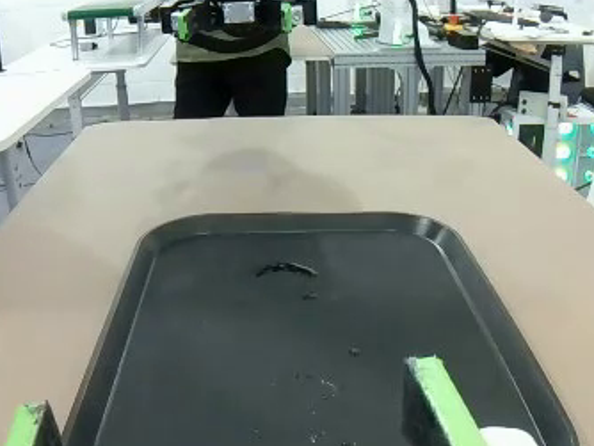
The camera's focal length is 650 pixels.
Depth of the point at (x=417, y=32) from the viewer? Answer in a sentence. In camera coordinates, the point at (x=417, y=32) has a depth of 2.21 metres.
Give the range difference of the point at (x=351, y=52) relative to the point at (x=486, y=441). Answer in a sentence. Relative to the point at (x=486, y=441), the point at (x=351, y=52) is further back by 2.10 metres.
Which has the larger distance to the camera, the point at (x=523, y=347) or the point at (x=498, y=38)? Answer in a sentence. Of the point at (x=523, y=347) and the point at (x=498, y=38), the more distant from the viewpoint is the point at (x=498, y=38).
